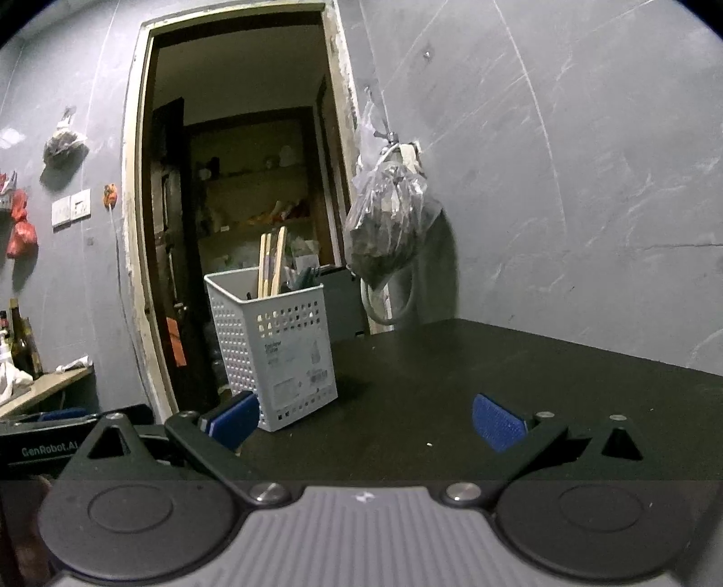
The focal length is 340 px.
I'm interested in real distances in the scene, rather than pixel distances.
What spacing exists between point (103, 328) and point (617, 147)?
4.154 ft

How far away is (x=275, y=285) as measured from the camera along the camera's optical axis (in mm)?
385

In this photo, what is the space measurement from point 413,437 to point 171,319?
64.96 inches

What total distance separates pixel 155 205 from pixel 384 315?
55.06 inches

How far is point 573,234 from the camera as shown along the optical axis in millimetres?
421

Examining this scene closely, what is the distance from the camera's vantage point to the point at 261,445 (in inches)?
12.05

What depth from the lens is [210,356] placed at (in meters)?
1.687

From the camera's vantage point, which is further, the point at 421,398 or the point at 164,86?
the point at 164,86

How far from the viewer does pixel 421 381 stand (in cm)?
42.9

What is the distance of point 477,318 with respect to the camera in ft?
2.388

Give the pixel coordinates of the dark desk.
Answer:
(497,375)

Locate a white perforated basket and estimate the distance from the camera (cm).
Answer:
[276,348], 33.6 cm

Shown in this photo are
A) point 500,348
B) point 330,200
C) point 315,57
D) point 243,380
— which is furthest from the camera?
point 330,200

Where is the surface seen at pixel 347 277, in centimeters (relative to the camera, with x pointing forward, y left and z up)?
(139.8, 8.1, 14.9)

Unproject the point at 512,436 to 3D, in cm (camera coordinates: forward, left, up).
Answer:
(9.0, -4.4, -3.7)

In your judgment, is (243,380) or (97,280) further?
(97,280)

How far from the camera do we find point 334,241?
6.994ft

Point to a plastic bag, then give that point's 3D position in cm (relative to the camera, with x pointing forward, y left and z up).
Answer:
(384, 226), at (70.2, -3.7, 18.6)

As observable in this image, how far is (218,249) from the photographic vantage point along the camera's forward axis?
2029mm

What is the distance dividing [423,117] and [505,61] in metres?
0.349
